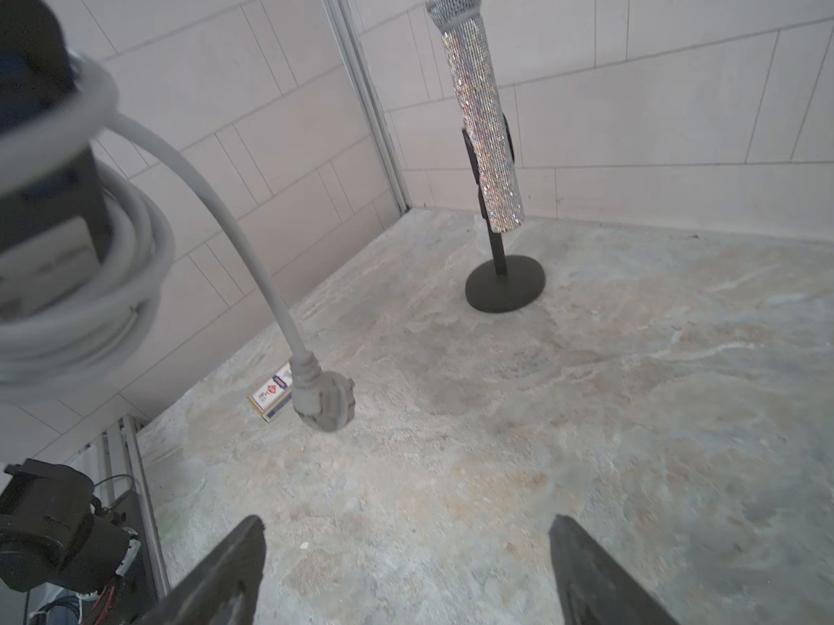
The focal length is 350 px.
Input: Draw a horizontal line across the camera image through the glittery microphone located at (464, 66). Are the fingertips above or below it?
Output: Below
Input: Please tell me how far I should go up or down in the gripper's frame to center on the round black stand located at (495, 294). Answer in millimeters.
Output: Down: 94 millimeters
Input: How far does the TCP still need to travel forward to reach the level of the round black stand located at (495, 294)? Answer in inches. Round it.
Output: 16 inches
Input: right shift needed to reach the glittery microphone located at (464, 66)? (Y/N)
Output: Y
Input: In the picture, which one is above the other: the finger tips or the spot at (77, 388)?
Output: The spot at (77, 388)
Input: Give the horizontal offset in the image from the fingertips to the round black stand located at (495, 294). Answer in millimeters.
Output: Right: 123 millimeters
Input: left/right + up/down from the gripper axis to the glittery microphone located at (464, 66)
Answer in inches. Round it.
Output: Right: 2 inches / up: 6 inches
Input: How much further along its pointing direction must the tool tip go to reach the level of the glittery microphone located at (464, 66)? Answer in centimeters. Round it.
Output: 33 centimeters
